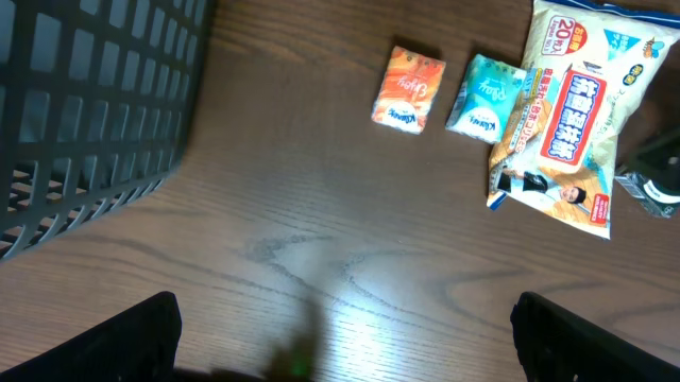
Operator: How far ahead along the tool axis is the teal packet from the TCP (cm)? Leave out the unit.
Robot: 26.8
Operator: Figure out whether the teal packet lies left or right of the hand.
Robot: right
